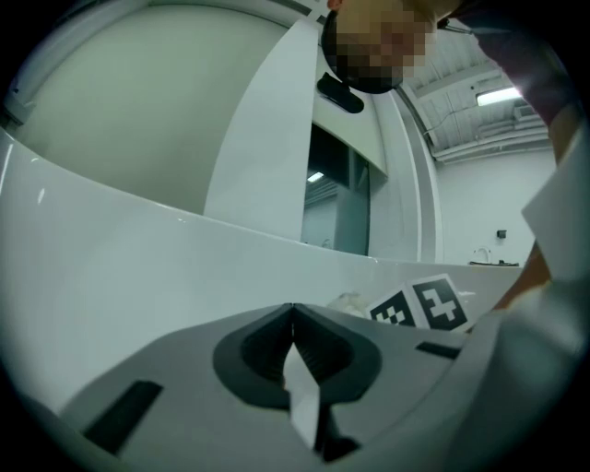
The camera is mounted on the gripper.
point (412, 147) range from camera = 76.7 cm
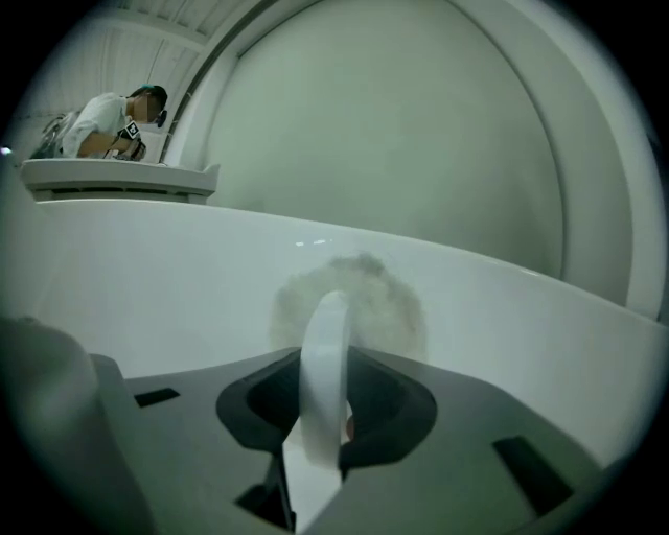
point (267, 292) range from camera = 13.4 cm
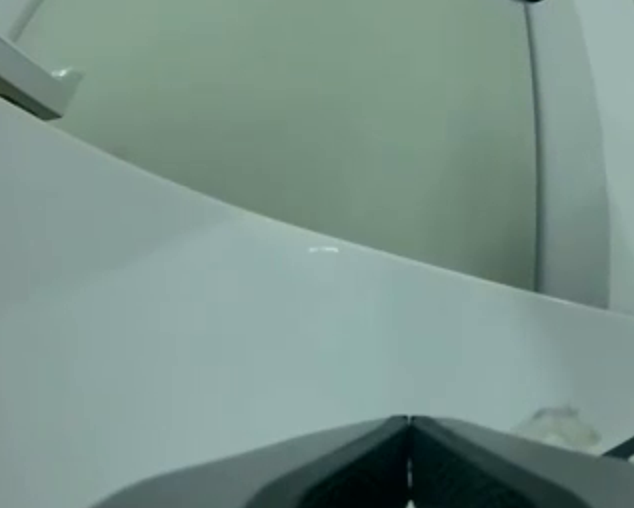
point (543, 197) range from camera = 45.9 cm
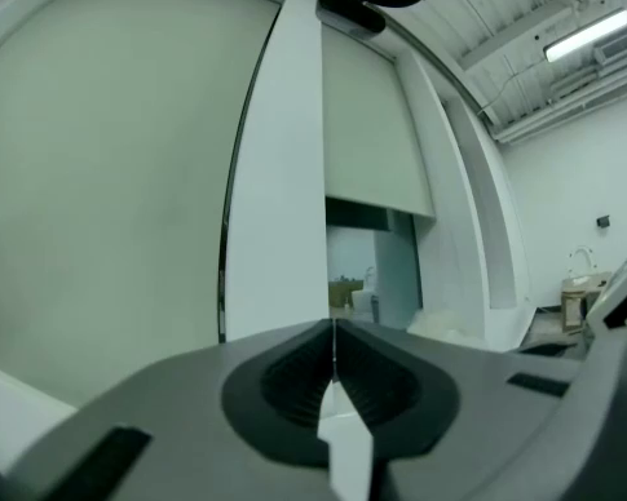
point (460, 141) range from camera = 139.3 cm
